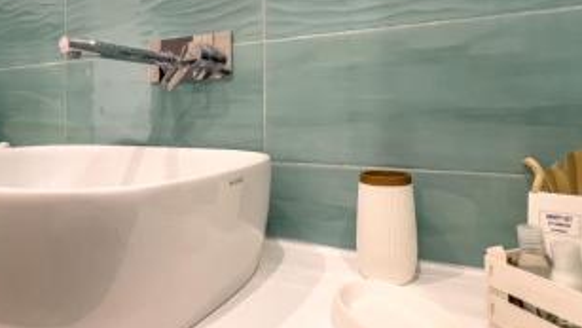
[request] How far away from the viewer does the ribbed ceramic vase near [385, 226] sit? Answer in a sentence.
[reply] The camera depth at the ribbed ceramic vase near [385, 226] is 0.469 m.
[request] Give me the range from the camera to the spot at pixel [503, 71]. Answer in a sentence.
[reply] Along the camera's viewing axis, the spot at pixel [503, 71] is 0.490 m out.
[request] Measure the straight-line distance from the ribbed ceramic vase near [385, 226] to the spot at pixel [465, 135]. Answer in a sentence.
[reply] A straight line from the ribbed ceramic vase near [385, 226] to the spot at pixel [465, 135] would be 0.135 m long.
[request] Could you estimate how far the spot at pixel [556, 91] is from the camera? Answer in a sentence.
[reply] Along the camera's viewing axis, the spot at pixel [556, 91] is 0.470 m out.
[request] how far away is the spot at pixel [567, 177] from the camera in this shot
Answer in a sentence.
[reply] The estimated depth of the spot at pixel [567, 177] from the camera is 0.419 m.
